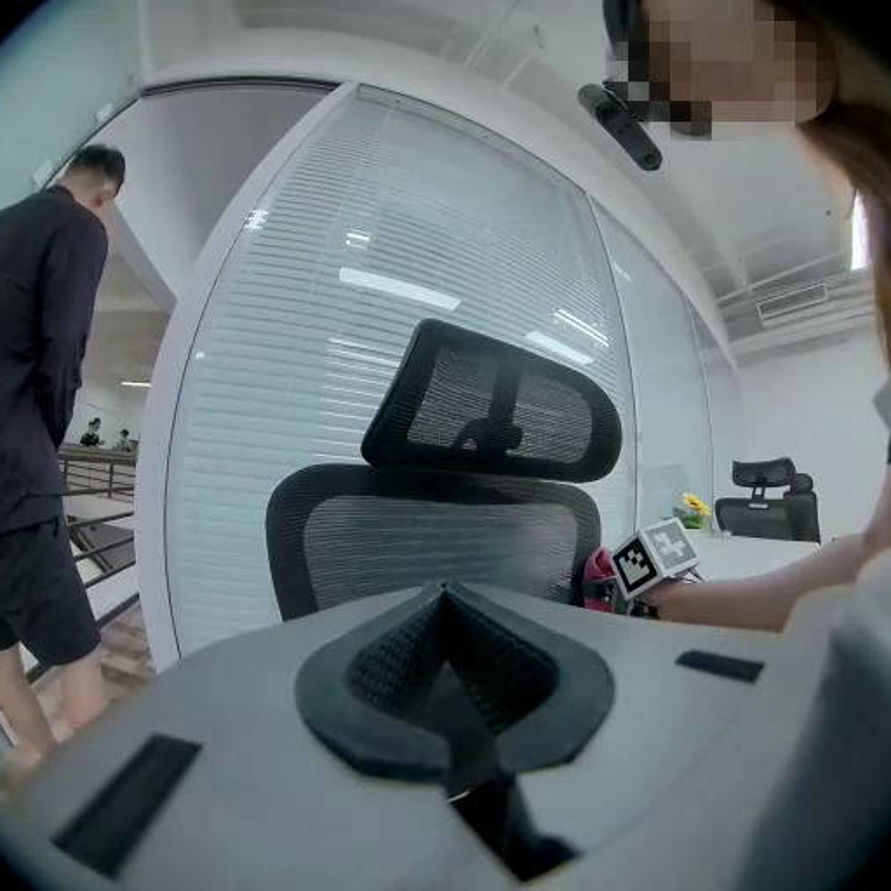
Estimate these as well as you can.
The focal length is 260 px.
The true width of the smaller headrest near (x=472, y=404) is 0.17m.
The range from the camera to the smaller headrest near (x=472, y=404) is 0.28m.
